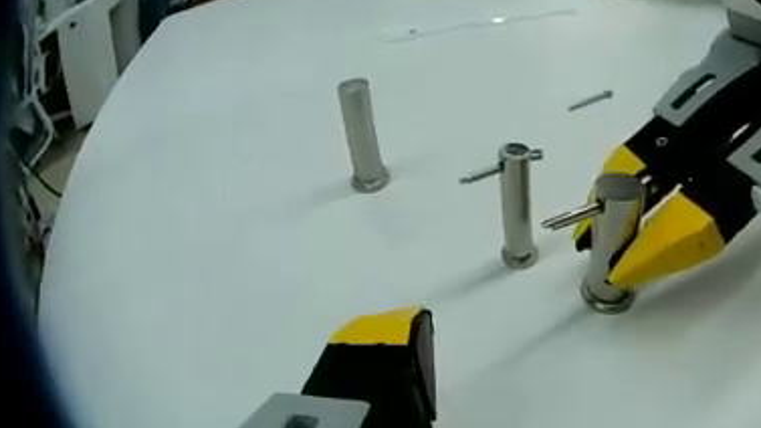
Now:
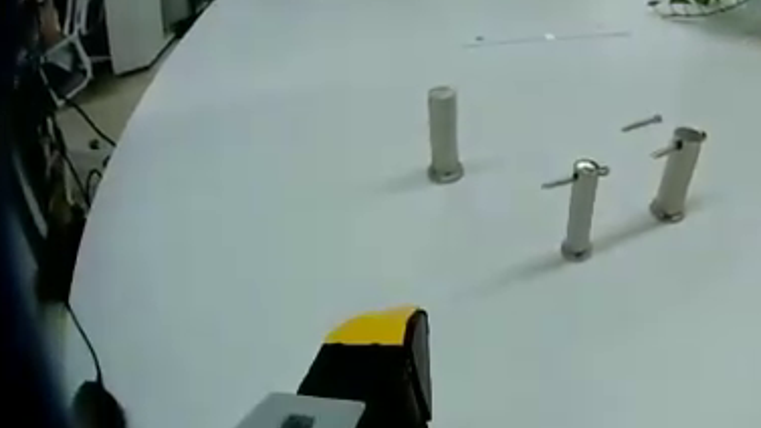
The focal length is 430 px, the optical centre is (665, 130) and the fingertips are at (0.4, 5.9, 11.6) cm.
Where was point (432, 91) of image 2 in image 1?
[344, 85]
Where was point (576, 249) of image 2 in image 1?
[518, 254]
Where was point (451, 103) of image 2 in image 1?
[363, 97]
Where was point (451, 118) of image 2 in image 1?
[366, 114]
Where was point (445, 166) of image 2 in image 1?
[368, 173]
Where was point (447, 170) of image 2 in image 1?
[370, 177]
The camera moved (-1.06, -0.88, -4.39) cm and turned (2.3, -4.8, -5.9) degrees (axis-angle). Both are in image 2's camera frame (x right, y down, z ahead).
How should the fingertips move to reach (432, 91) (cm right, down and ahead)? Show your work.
In image 1: (344, 85)
Lens distortion: too large to triangulate
Depth ≈ 24.8 cm
Right of the camera ≈ -15.0 cm
Down from the camera ≈ -2.5 cm
Offset = (right, down, depth) - fingertips = (-15.0, -2.5, 24.8) - (0.4, 5.9, 11.6) = (-15.4, -8.4, 13.2) cm
Between the fingers? no
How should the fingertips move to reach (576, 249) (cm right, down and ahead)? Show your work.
In image 1: (518, 254)
Lens distortion: too large to triangulate
Depth ≈ 24.1 cm
Right of the camera ≈ -5.2 cm
Down from the camera ≈ 7.0 cm
Offset = (right, down, depth) - fingertips = (-5.2, 7.0, 24.1) - (0.4, 5.9, 11.6) = (-5.6, 1.1, 12.5) cm
Between the fingers? no
